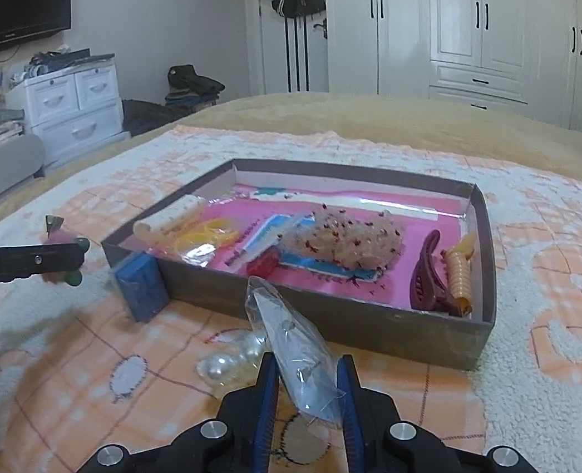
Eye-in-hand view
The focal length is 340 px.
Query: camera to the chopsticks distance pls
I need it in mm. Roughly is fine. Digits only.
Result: chopsticks not visible
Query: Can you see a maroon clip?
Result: yes
